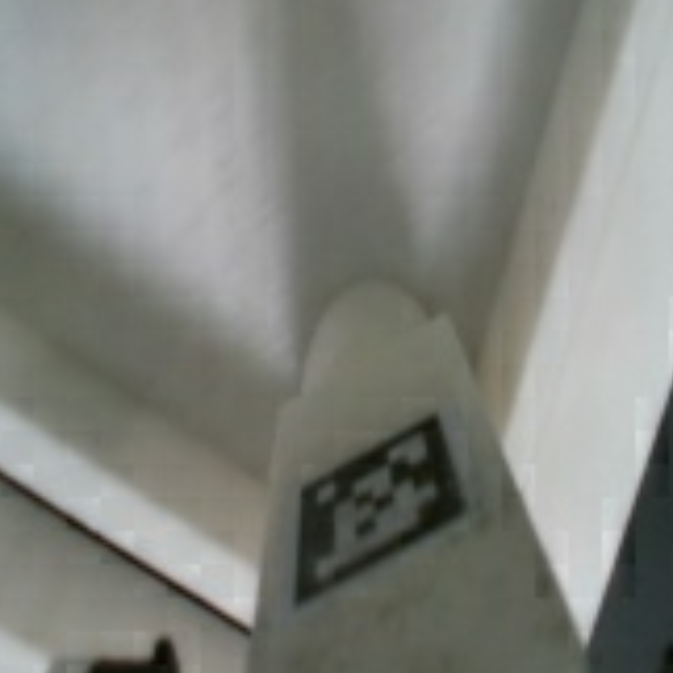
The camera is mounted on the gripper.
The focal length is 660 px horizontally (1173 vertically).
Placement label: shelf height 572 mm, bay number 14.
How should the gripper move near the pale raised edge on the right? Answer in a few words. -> Slowly, without scraping or bumping it.
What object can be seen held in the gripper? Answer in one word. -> Nothing
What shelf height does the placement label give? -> The label gives a shelf height of 572 mm.
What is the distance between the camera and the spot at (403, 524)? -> ~7.7 centimetres.
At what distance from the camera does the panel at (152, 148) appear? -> ~13.4 centimetres.
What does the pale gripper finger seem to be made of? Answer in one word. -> Plastic
